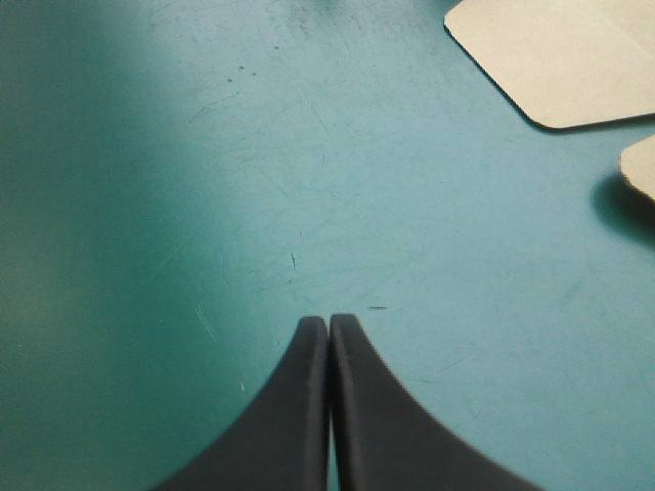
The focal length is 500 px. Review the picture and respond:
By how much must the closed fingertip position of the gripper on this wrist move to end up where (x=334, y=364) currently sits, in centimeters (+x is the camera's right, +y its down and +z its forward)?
(0.0, -0.5, -2.6)

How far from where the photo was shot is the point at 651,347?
248mm

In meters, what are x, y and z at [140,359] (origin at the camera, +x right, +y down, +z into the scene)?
(-0.088, 0.068, 0.247)

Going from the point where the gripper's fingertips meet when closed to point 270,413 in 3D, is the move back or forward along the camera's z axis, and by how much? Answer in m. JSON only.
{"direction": "back", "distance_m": 0.043}

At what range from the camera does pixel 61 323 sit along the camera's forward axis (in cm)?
25.6

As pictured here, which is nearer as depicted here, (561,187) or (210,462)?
(210,462)

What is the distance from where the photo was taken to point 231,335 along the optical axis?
252 millimetres

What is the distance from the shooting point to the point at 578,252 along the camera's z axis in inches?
10.76

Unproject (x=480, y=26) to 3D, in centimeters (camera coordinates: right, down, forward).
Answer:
(11.0, -13.7, 35.9)

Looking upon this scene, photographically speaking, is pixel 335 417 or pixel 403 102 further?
pixel 403 102

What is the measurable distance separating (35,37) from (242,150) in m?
0.18

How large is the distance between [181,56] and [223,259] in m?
0.16

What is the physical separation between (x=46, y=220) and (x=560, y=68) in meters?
0.33

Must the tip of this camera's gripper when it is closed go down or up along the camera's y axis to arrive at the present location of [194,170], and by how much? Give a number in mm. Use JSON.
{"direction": "up", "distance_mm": 61}

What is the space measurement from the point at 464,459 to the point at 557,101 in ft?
1.02

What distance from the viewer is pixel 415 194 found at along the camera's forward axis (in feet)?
0.96

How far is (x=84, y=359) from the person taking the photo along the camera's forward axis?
0.25 meters

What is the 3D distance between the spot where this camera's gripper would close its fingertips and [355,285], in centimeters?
14.5

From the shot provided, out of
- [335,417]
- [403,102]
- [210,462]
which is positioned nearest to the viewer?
[210,462]

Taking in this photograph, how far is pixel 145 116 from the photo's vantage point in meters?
0.32

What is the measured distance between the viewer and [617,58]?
341 mm

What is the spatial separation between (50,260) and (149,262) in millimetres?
53

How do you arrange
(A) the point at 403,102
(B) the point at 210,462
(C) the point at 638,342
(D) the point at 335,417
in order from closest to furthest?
(B) the point at 210,462, (D) the point at 335,417, (C) the point at 638,342, (A) the point at 403,102

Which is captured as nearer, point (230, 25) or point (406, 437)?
point (406, 437)

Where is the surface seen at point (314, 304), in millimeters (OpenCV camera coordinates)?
(-4, 43, 260)

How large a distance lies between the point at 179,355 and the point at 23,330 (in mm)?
80

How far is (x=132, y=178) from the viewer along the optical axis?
29.8 centimetres
